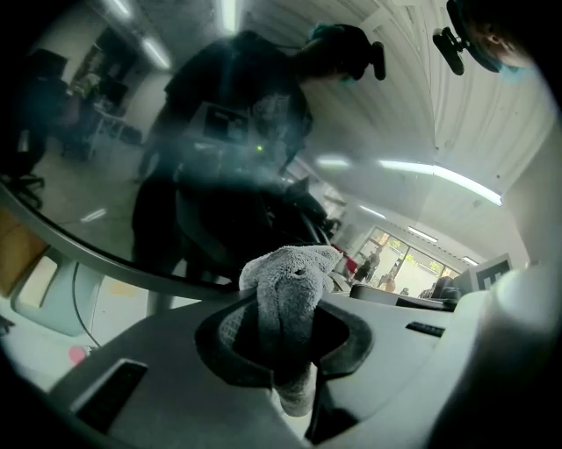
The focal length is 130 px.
**Figure out whether the grey fluffy cloth at pixel (x=290, y=289) or the spot at (x=362, y=288) is nearer the camera.**
The grey fluffy cloth at pixel (x=290, y=289)

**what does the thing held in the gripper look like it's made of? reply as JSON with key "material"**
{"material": "fabric"}

**whats closer to the camera the spot at (x=395, y=297) or the spot at (x=269, y=289)**
The spot at (x=269, y=289)

**What distance is there between the spot at (x=269, y=289) and the grey fluffy cloth at pixel (x=290, y=289)? Measure in mm.**
Roughly 13 mm

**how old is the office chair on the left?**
can't tell from a photo

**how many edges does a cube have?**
A cube has 12 edges.

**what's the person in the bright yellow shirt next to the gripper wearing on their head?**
The person near the gripper is wearing a dark shirt, not bright yellow, and has dark headgear on.

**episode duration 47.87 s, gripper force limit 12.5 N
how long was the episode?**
47.87 s

**What's the range from the camera to the spot at (x=387, y=319)? Measure in mm.**
Roughly 48 mm

